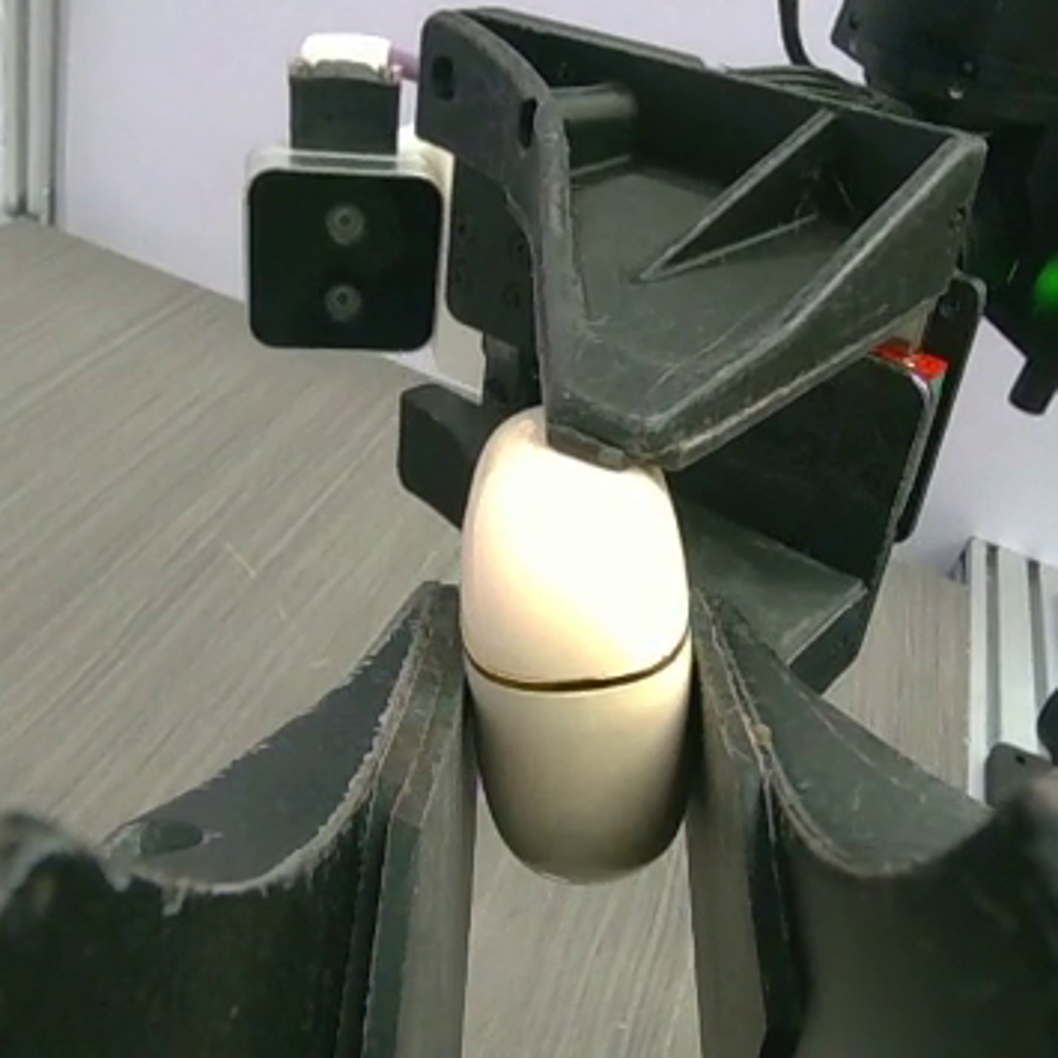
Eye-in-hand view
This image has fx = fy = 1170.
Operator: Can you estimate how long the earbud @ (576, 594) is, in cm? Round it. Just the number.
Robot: 4
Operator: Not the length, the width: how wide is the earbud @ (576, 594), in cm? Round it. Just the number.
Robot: 2
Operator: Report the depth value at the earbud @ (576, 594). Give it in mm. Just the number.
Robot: 111
